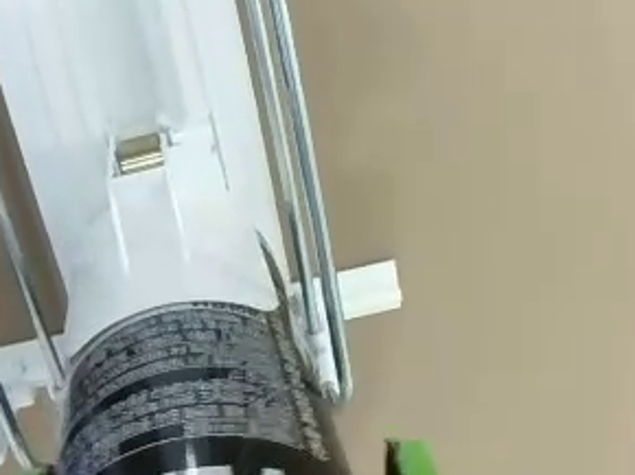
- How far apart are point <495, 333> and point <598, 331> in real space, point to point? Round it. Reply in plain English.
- Measured point to point, point <495, 333> and point <598, 331> are 4 cm apart.
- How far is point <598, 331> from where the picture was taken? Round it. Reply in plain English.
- Looking through the camera, point <598, 331> is about 28 cm away.
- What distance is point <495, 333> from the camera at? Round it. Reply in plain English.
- Looking through the camera, point <495, 333> is about 27 cm away.
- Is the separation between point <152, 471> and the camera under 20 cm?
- yes
